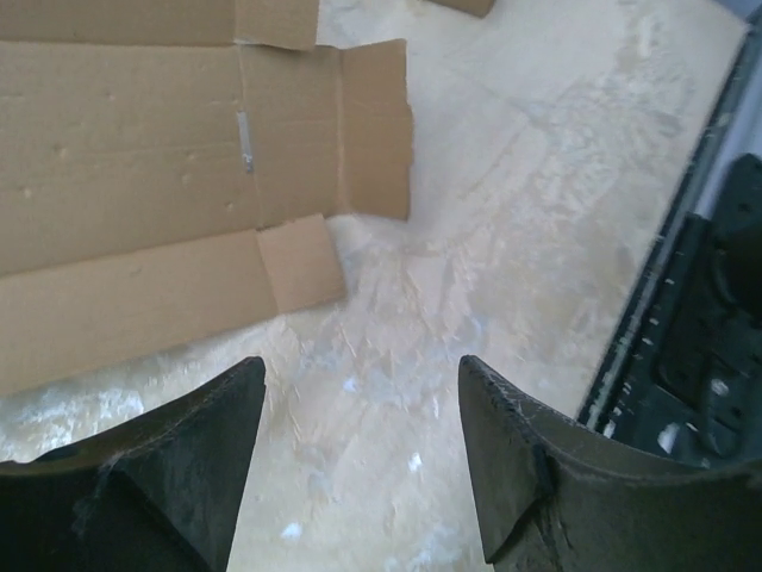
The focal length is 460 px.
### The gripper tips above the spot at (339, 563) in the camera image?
yes

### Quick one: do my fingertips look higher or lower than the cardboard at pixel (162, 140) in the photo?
lower

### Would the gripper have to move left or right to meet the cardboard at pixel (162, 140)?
left

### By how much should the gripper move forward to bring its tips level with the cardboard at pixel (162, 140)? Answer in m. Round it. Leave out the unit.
0.11

